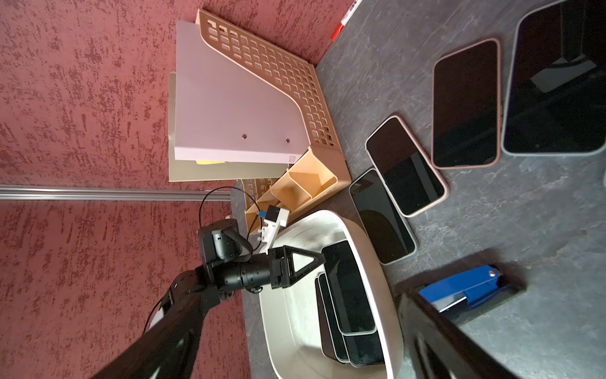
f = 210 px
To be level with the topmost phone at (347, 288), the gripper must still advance 0.209 m.
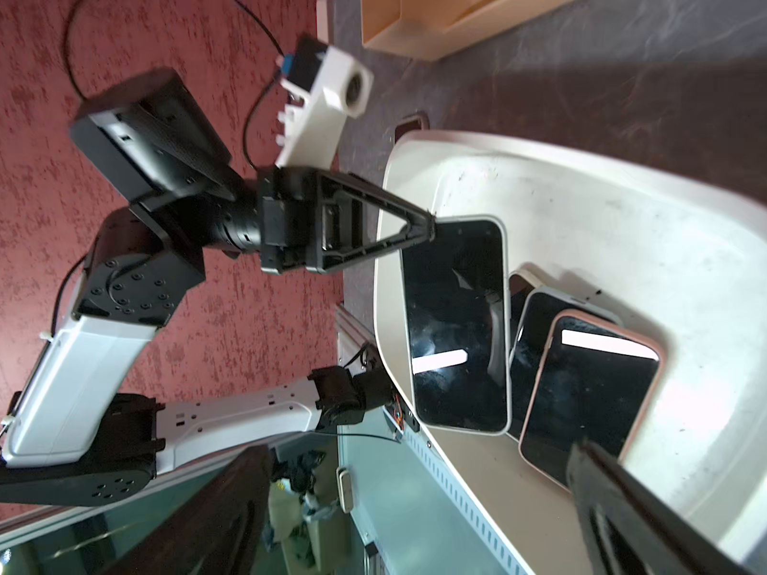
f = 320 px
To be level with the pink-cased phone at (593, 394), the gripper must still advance 0.124 m.
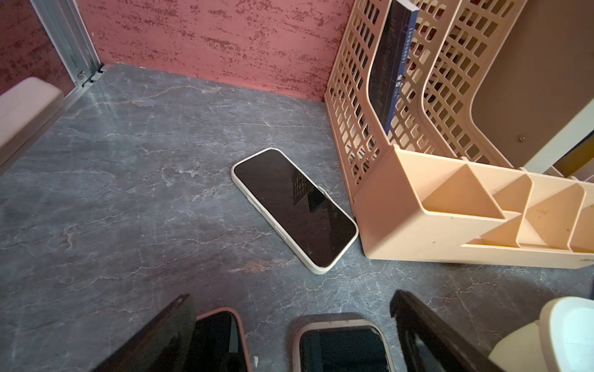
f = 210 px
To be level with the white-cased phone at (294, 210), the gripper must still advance 0.133 m.
